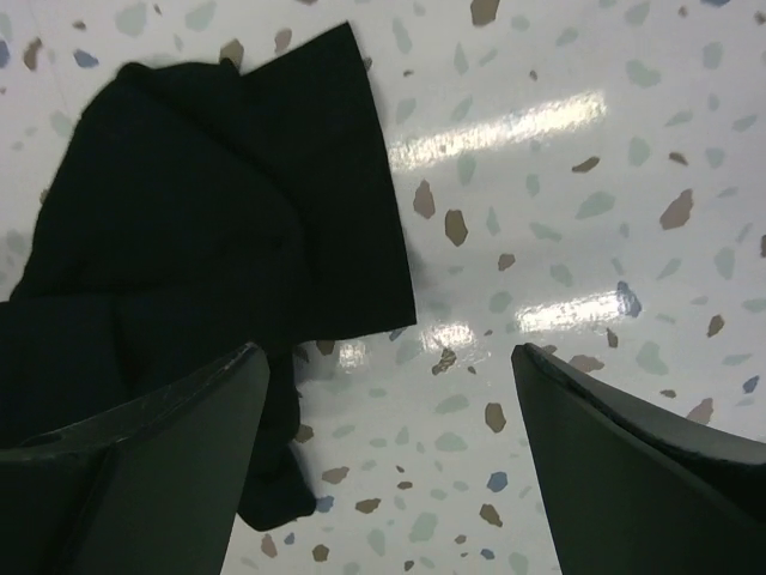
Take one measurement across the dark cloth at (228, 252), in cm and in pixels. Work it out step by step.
True size ~ 23.3 cm
Edges: (49, 194), (414, 313)
Apparent size = sqrt((414 - 49)**2 + (313 - 194)**2) = 384 px
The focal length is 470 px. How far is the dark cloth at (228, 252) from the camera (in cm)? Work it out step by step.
Depth = focal length * true size / apparent size = 470 * 23.3 / 384 = 28.5 cm
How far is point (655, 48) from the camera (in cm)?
22.9
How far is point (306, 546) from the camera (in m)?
0.338
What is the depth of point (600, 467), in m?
0.090
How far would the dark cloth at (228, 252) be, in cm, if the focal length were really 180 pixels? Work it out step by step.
Depth = focal length * true size / apparent size = 180 * 23.3 / 384 = 10.9 cm
